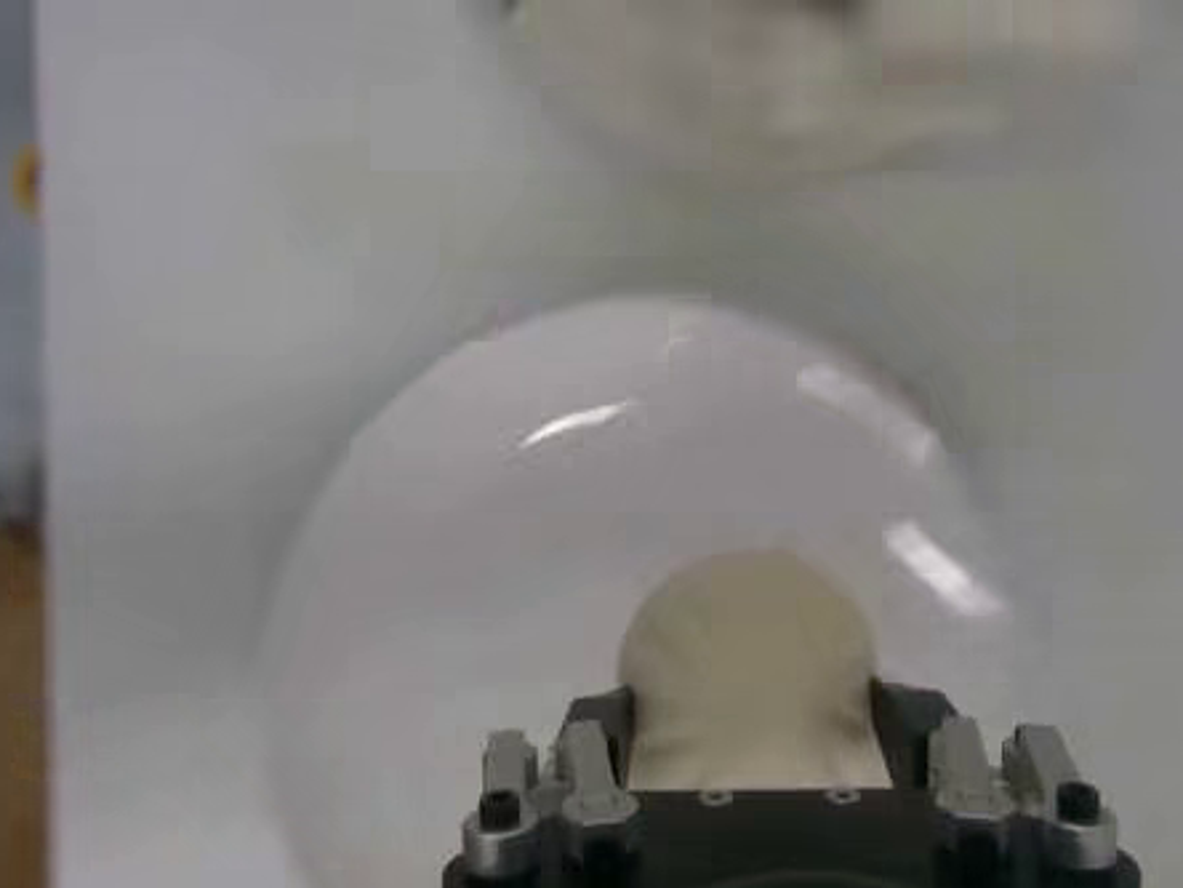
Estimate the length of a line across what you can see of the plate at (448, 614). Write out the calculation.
Actual size ≈ 29.8 cm
Edges: (273, 740), (939, 447)
Size in the image = sqrt((939 - 273)^2 + (740 - 447)^2) = 728 px
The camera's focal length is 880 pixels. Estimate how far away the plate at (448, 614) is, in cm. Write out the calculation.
Depth = focal length * actual size / size in the image = 880 * 29.8 / 728 = 36.0 cm
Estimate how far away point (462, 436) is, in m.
0.351
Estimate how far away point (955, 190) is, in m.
0.436
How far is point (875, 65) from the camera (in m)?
0.428
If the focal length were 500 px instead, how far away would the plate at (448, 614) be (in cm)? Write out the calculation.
Depth = focal length * actual size / size in the image = 500 * 29.8 / 728 = 20.5 cm
